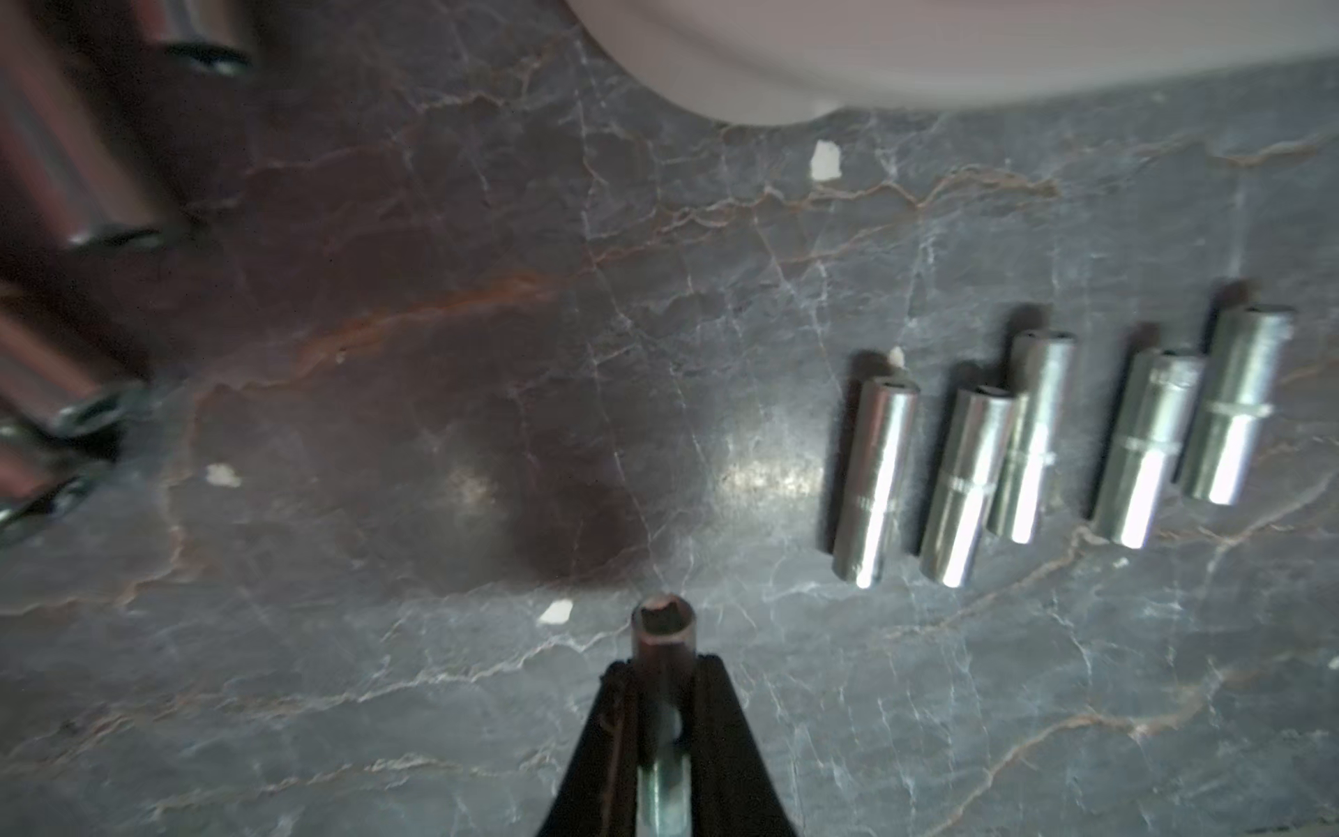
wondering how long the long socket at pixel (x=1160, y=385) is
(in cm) Probably 4.7 cm.
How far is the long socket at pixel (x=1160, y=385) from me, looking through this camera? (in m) That's 0.109 m.
